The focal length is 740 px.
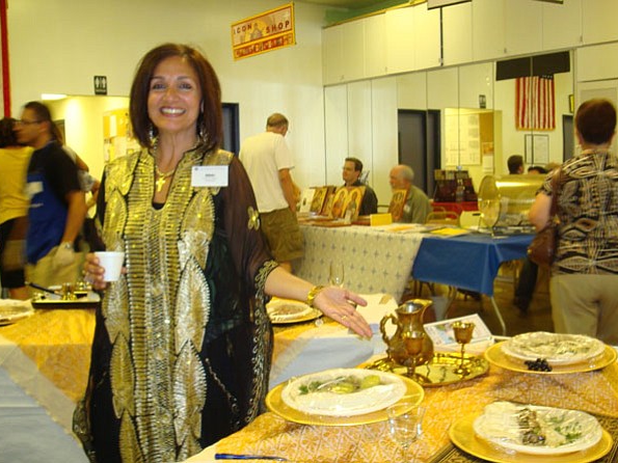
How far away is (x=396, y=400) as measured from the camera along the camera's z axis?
4.88 feet

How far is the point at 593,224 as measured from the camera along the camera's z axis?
3166mm

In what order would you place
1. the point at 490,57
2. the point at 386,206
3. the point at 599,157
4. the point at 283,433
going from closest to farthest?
the point at 283,433, the point at 599,157, the point at 490,57, the point at 386,206

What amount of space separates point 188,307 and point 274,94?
343 inches

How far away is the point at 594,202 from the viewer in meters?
3.16

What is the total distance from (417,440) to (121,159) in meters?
1.13

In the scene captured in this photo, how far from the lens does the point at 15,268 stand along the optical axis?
4520 millimetres

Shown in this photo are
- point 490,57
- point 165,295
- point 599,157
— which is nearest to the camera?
point 165,295

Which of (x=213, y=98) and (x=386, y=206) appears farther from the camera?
(x=386, y=206)

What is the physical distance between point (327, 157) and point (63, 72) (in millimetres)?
4017

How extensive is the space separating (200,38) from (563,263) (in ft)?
23.8

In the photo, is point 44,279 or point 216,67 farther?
point 216,67

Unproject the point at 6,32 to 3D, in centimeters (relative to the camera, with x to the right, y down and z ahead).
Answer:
(-318, -209, 781)

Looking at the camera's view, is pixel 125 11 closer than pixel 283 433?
No

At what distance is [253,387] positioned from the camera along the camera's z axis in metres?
1.95

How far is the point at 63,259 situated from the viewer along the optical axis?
2095 millimetres

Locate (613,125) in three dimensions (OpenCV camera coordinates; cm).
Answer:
(130, -45, 314)

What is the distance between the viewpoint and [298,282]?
1.85 metres

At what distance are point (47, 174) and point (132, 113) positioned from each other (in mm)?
2138

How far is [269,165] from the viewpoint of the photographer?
5.95 m

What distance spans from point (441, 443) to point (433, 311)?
11.8 feet

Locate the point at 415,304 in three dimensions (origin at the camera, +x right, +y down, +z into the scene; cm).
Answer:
(27, 18, 185)

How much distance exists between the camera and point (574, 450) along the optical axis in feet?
4.20
